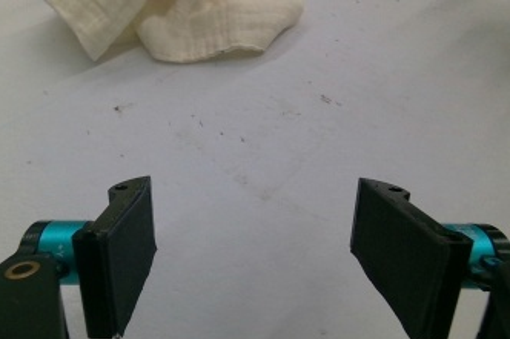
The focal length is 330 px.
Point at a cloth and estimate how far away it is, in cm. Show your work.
Position in the image: (188, 29)
Edges: (74, 31), (281, 31)
Size in pixels = 281 − 74 = 207 px
True size ≈ 16.0 cm
Depth = focal length × true size / size in pixels = 330 × 16.0 / 207 = 25.5 cm
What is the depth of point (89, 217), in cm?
17.6
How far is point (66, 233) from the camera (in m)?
0.08
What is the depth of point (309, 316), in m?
0.15
